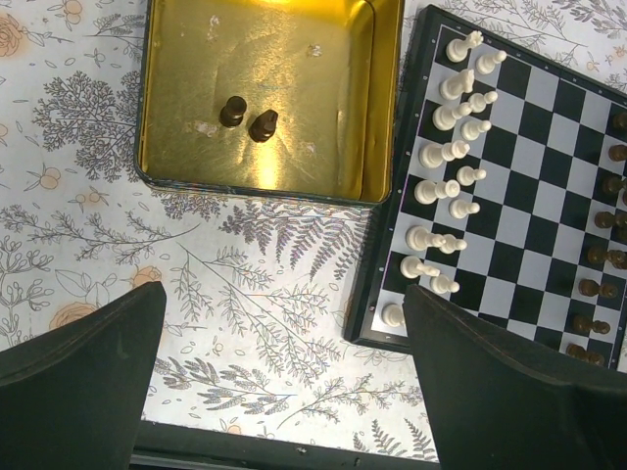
Which way should I jog the tool to line it up with the dark brown pawn at (620, 152), left or right?
Answer:
right
which closer to fingertip, the shallow gold tin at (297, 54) or the board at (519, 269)
Answer:
shallow gold tin
For this image, determine the depth of the dark brown pawn at (620, 152). Give it in millimeters. Number only.
Answer:
388
